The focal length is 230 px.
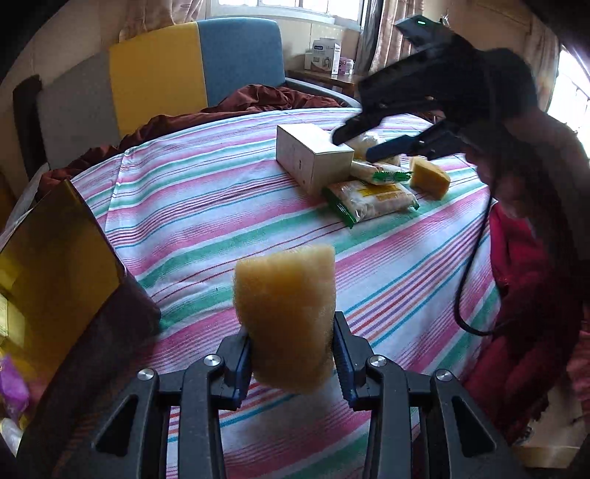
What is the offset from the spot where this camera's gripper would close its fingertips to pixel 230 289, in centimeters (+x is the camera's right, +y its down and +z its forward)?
(-4.6, -1.1, 3.0)

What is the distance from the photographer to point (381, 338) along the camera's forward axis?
144mm

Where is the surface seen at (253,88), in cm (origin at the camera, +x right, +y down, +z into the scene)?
(-11.7, -49.6, 52.1)

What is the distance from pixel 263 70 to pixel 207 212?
93.6 centimetres

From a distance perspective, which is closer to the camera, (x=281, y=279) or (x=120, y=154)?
(x=281, y=279)

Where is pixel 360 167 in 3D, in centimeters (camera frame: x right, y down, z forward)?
(7.1, -9.5, 21.8)

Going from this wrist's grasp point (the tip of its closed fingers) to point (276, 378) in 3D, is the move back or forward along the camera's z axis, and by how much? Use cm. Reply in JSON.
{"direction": "back", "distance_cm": 3.4}

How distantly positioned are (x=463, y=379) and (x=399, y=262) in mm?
121

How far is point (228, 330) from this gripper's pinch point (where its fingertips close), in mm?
47

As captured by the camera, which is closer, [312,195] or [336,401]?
[336,401]

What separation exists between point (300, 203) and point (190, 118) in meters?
0.36

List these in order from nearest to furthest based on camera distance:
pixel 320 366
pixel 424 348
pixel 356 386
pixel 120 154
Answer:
pixel 356 386, pixel 320 366, pixel 424 348, pixel 120 154

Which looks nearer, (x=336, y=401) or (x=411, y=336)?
(x=336, y=401)

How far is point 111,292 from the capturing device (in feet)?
0.30

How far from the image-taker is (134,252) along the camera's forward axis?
0.592ft

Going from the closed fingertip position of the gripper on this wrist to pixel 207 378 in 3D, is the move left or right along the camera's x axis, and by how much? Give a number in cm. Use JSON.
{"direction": "left", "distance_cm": 2.9}

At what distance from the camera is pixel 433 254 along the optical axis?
0.20 meters

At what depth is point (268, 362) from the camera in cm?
9.5

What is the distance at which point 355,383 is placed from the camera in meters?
0.07

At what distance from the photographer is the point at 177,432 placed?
9.4 centimetres

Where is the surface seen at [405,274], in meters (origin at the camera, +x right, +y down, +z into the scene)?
(0.097, 0.015, 0.180)

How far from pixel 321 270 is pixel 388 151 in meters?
0.18

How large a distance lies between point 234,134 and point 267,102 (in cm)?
33.9

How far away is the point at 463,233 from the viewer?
0.22 m

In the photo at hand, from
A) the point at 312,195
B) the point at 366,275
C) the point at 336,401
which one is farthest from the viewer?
the point at 312,195

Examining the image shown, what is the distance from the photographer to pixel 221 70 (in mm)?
650

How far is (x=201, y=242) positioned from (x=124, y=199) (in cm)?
15.7
